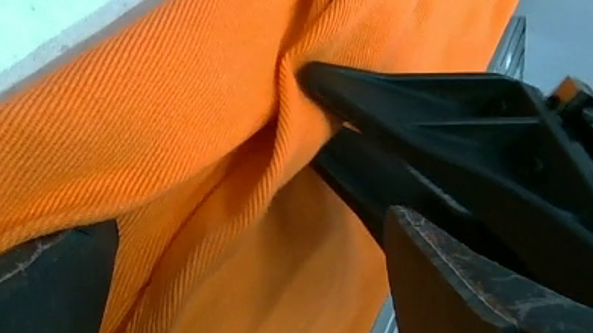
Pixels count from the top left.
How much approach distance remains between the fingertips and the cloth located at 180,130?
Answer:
Looks like 0.7 inches.
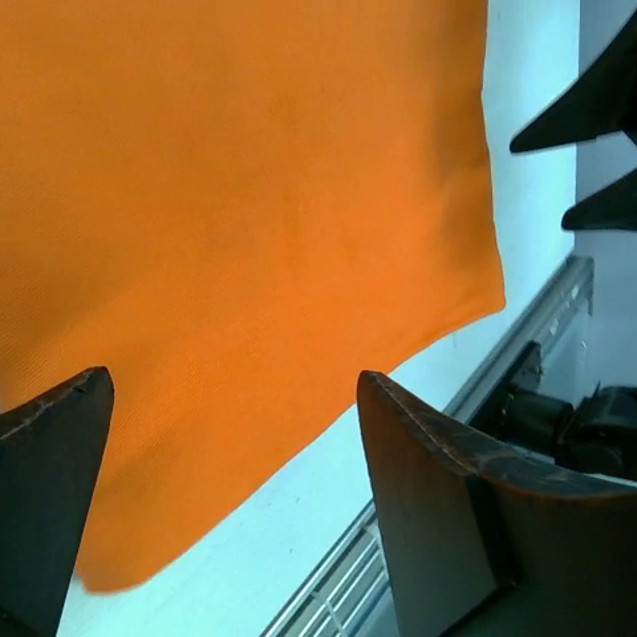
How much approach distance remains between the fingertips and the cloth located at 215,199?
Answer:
Looks like 4.4 inches.
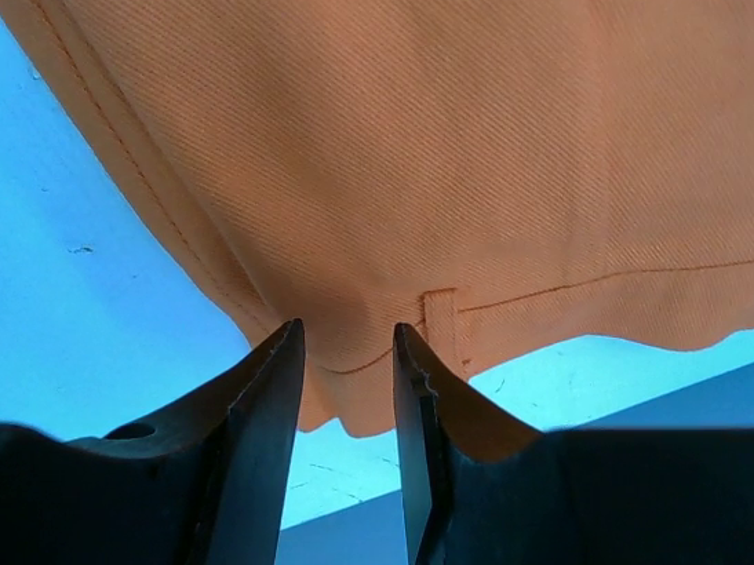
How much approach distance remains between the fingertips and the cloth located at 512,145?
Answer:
Looks like 1.2 inches.
